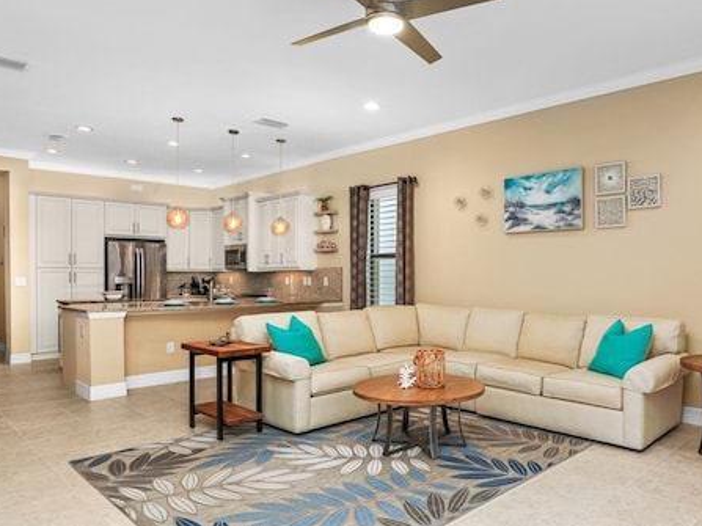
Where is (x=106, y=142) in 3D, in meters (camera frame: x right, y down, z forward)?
(-3.14, -1.56, 7.07)

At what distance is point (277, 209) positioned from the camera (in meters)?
8.13

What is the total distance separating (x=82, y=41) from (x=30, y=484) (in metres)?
3.01

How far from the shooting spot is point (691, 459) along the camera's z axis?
360cm

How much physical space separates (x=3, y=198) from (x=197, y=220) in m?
2.90

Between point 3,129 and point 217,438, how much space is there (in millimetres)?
4724

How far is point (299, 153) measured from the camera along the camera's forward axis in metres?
7.68

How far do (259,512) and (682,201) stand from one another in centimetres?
398

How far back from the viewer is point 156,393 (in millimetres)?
5768

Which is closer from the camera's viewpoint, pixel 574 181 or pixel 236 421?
pixel 236 421

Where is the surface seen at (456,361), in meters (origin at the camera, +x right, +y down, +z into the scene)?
(0.96, 0.90, 4.91)

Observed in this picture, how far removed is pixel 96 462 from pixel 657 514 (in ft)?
11.3

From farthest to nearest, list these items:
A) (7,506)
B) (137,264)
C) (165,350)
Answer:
(137,264)
(165,350)
(7,506)

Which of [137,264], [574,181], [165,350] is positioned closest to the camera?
[574,181]

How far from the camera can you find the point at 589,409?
3.99m

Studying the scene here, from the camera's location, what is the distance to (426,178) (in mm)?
6396

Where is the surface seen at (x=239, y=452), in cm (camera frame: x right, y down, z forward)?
(-79, 136, 391)

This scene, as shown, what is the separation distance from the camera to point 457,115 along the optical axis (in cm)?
583

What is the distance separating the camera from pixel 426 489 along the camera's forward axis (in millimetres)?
3206

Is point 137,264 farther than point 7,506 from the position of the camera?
Yes

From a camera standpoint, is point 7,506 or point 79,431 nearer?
point 7,506

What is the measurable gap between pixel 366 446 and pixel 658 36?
145 inches

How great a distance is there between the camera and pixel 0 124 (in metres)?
6.21
